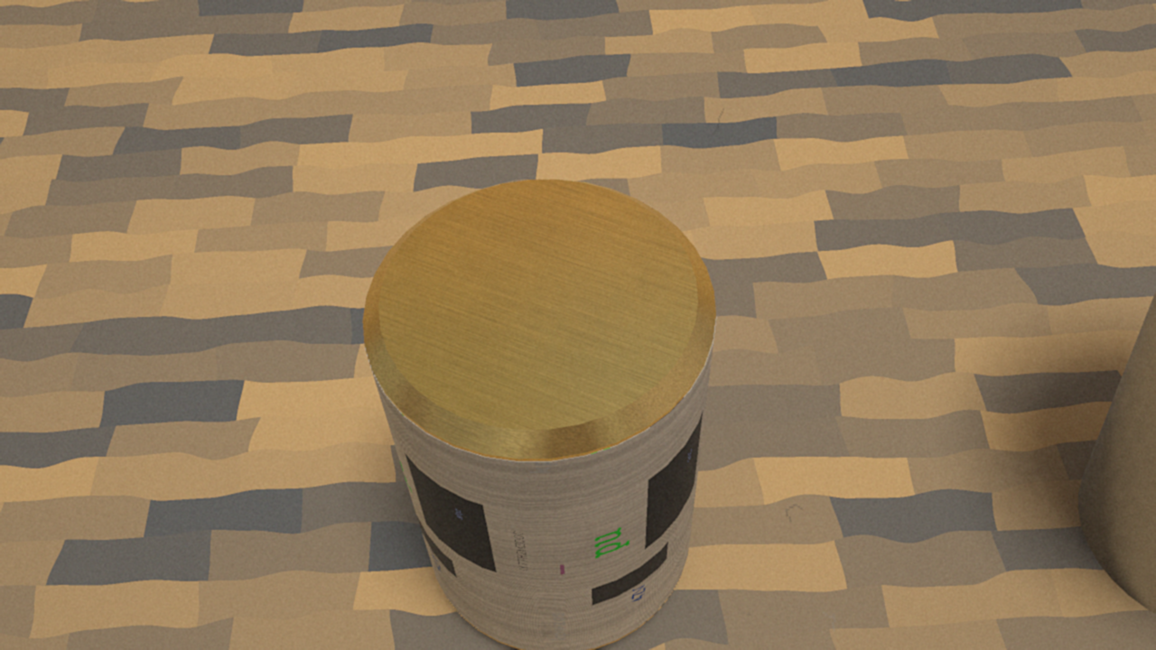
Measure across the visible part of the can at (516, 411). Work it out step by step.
Real span: about 7.0 cm
Edges: (379, 395), (702, 433)
Apparent span = sqrt((702 - 379)^2 + (433 - 395)^2) = 325 px
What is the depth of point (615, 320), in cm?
22.4
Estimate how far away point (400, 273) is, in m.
0.23
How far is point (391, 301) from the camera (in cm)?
22.8
